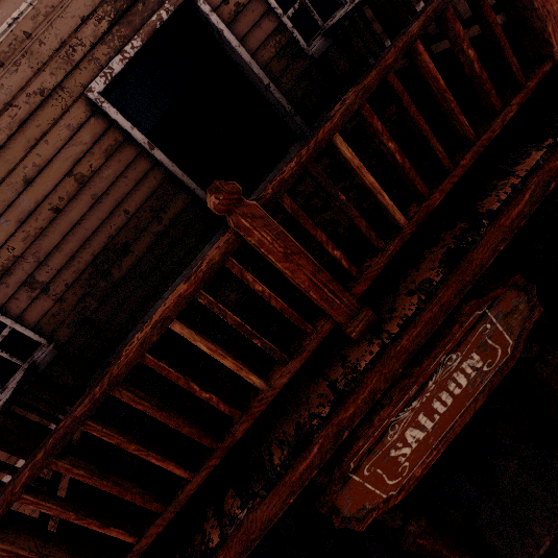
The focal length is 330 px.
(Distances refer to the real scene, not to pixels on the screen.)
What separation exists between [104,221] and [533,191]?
165 inches

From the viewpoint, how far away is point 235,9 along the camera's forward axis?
3914 mm

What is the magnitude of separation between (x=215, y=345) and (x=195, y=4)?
4.14 meters

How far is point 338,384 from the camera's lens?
179 centimetres

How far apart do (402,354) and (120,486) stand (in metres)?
1.59

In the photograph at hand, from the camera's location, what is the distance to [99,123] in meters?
3.72

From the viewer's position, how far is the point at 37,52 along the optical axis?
3.32 metres

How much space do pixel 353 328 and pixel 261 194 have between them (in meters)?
0.86

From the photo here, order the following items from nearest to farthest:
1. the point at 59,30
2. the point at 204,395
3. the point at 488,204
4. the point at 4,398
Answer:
the point at 204,395, the point at 488,204, the point at 59,30, the point at 4,398

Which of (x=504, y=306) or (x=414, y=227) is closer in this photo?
(x=414, y=227)

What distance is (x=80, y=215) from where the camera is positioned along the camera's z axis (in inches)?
154

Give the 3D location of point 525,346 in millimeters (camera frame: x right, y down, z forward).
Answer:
(2228, 607, 3234)

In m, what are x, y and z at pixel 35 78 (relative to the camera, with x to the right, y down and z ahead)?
(-2.67, -2.20, 3.39)

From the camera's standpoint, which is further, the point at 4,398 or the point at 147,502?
the point at 4,398

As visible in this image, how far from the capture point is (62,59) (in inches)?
135

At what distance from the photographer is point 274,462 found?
178cm

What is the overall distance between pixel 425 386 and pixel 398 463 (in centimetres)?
51

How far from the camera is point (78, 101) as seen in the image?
3590 millimetres

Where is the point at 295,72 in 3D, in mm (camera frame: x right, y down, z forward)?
(217, -2800, 4397)

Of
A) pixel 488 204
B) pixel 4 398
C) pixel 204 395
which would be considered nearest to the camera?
pixel 204 395

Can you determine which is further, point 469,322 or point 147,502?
point 469,322

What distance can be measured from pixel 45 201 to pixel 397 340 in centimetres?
409

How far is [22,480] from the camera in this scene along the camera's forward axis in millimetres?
1443
